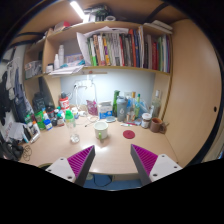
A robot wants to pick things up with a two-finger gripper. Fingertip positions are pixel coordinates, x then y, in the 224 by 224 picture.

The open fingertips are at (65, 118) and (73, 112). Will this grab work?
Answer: Yes

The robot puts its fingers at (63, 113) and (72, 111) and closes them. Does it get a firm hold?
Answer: No

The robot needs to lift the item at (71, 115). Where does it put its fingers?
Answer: [[64, 118], [74, 112]]

